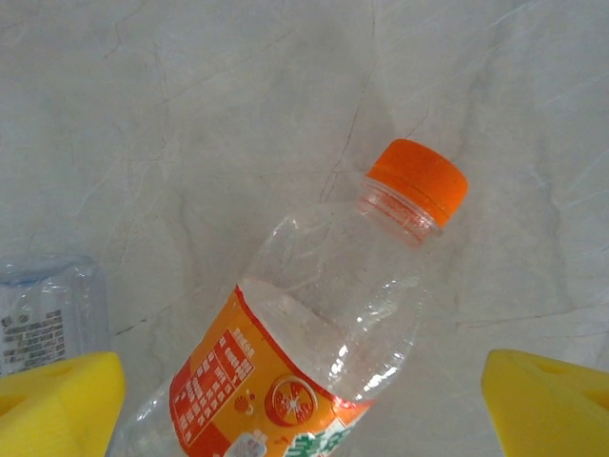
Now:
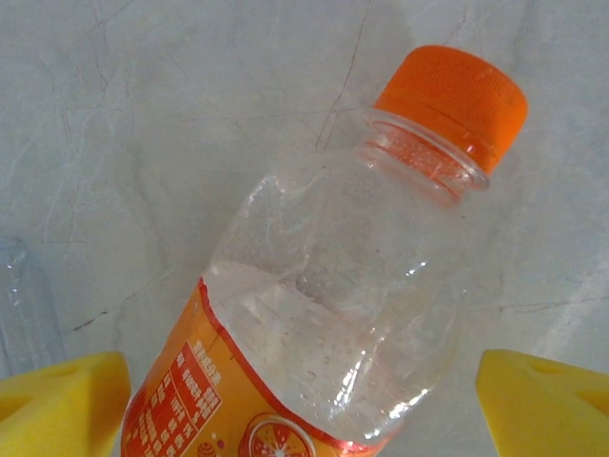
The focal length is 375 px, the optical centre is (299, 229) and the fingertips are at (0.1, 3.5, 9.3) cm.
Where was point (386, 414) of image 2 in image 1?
[366, 382]
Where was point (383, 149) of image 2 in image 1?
[372, 204]
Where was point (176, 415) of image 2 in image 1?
[219, 379]
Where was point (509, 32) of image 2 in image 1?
[458, 125]
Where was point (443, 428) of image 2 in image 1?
[414, 422]
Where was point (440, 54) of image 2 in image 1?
[410, 146]
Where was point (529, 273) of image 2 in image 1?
[477, 297]
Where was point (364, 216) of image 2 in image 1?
[357, 248]
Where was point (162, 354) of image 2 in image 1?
[203, 341]
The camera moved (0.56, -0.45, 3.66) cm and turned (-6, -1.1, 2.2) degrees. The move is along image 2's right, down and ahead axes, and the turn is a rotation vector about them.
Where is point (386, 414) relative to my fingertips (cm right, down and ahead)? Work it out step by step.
In image 1: (366, 382)
Lens distortion: small
Without the rotation = (366, 382) rotated by (6, 1.1, -2.2) degrees = (376, 336)
Parallax in y = 336 - 414 = -78 px
Pixels from centre = 336 - 229 = 107 px
Depth = (focal length × move down - pixels from centre × move ahead) / parallax = (375 × (-0.45) - 107 × 3.66) / (-78) = (-168.75 - 391.62) / (-78) = -560.37 / (-78) = 7.2 cm
Right of the camera = (x - centre x) × depth / focal length = (386 - 299) × 7.2 / 375 = 1.7 cm
Down from the camera = (y - centre y) × depth / focal length = (414 - 229) × 7.2 / 375 = 3.6 cm
From the fingertips = (right, down, depth) - fingertips = (1.7, 3.6, 7.2) - (0.1, 3.5, 9.3) = (1.6, 0.1, -2.1) cm
Between the fingers? yes
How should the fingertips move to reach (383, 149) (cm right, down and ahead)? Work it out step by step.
In image 1: (372, 204)
Lens distortion: small, but the point shifts too little to triangulate reliably
Depth by eye ≈ 8.0 cm
Right of the camera = (x - centre x) × depth / focal length = (383 - 299) × 8.0 / 375 = 1.8 cm
Down from the camera = (y - centre y) × depth / focal length = (149 - 229) × 8.0 / 375 = -1.7 cm
From the fingertips = (right, down, depth) - fingertips = (1.8, -1.7, 8.0) - (0.1, 3.5, 9.3) = (1.7, -5.2, -1.3) cm
Between the fingers? no
